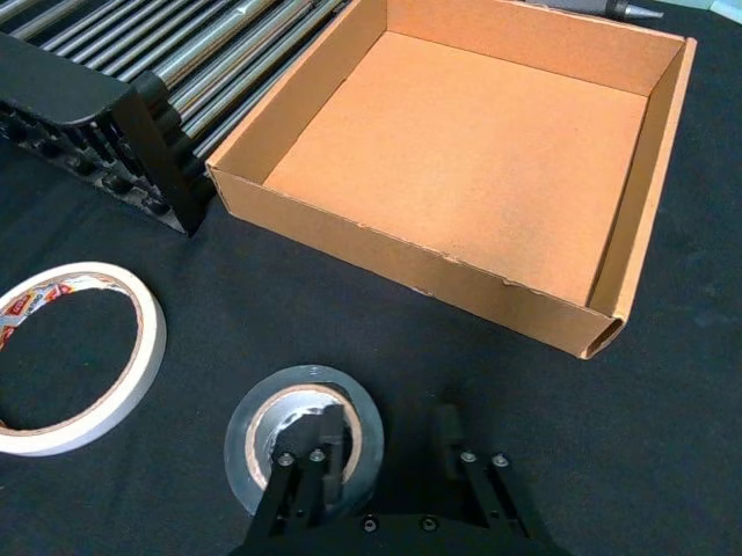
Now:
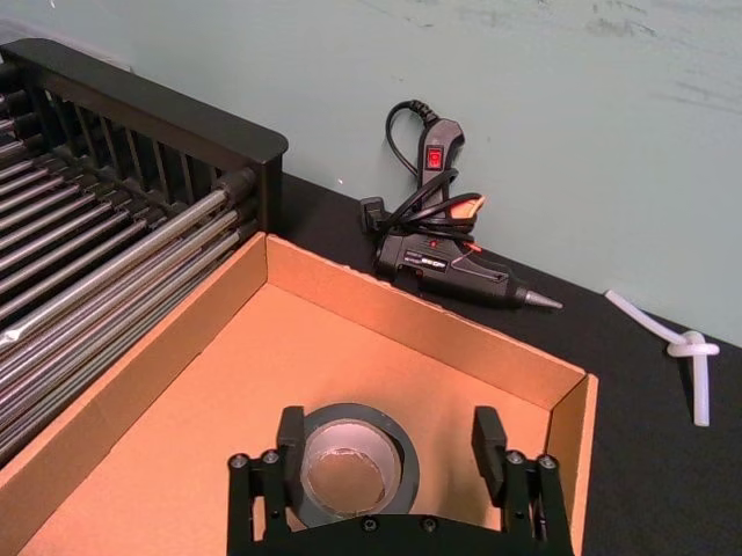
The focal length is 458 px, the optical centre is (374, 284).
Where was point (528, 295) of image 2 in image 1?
[628, 9]
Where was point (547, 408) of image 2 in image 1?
[645, 93]
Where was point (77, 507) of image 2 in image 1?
[287, 168]
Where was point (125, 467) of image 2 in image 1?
[312, 147]
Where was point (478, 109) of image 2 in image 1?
out of view
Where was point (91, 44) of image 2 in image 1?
out of view
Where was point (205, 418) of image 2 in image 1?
[361, 117]
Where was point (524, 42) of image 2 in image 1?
out of view
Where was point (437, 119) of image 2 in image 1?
out of view
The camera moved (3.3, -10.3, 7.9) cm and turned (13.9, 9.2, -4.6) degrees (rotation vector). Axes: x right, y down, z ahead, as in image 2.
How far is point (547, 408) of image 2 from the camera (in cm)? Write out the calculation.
Match in image 1: (645, 93)
Lens distortion: small
Corrected for the turn = (645, 93) rotated by (-13.9, -9.2, 4.6) degrees = (549, 239)
Parallax in y = 239 - 408 = -169 px
Pixels from centre = 239 - 284 = -45 px
Depth = (focal length × move down - pixels from centre × move ahead) / parallax = (458 × (-10.3) - (-45) × 7.9) / (-169) = (-4717.4 - (-355.5)) / (-169) = -4361.9 / (-169) = 25.8 cm
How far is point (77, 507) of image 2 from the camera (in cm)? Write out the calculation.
Match in image 1: (287, 168)
Lens distortion: small
Corrected for the turn = (287, 168) rotated by (-13.9, -9.2, 4.6) degrees = (217, 270)
Parallax in y = 270 - 507 = -237 px
Pixels from centre = 270 - 284 = -14 px
Depth = (focal length × move down - pixels from centre × move ahead) / parallax = (458 × (-10.3) - (-14) × 7.9) / (-237) = (-4717.4 - (-110.6)) / (-237) = -4606.8 / (-237) = 19.4 cm
